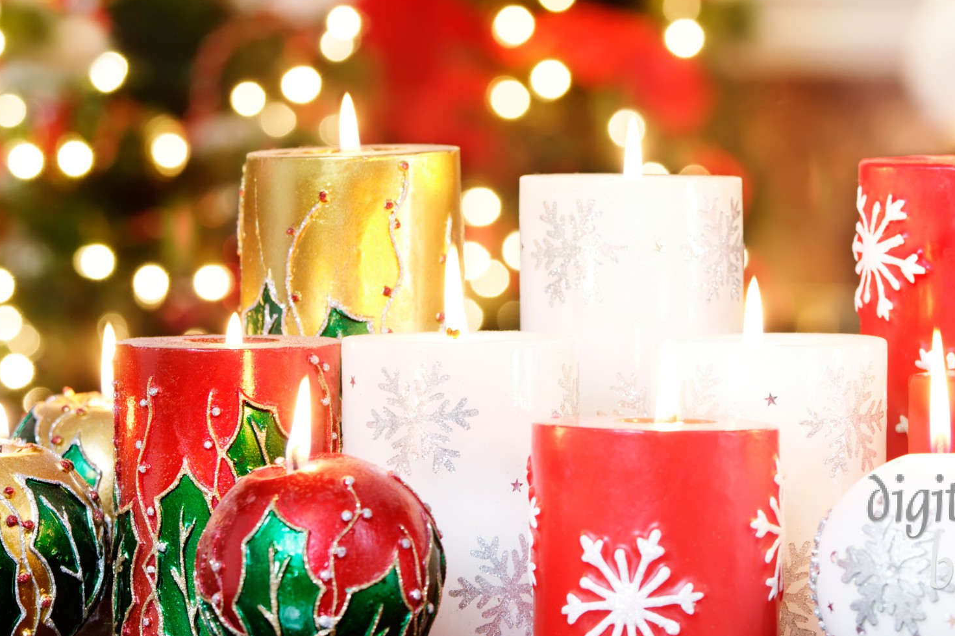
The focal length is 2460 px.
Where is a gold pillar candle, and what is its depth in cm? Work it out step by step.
Location: (348, 238)
Opposite edges: (241, 272), (457, 204)
Size in the image = sqrt((457 - 241)^2 + (272 - 204)^2) = 226 px
True size: about 7.9 cm
Distance from the camera = focal length * true size / size in the image = 2460 * 7.9 / 226 = 86.0 cm
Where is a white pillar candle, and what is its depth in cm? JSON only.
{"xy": [810, 438], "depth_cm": 77.4}
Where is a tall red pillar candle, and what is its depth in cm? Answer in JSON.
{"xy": [196, 466], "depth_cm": 77.9}
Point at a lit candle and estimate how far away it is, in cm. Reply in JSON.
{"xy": [463, 464], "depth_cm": 78.2}
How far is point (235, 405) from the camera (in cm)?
77.9
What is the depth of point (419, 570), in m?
0.72
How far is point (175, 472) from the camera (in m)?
0.78
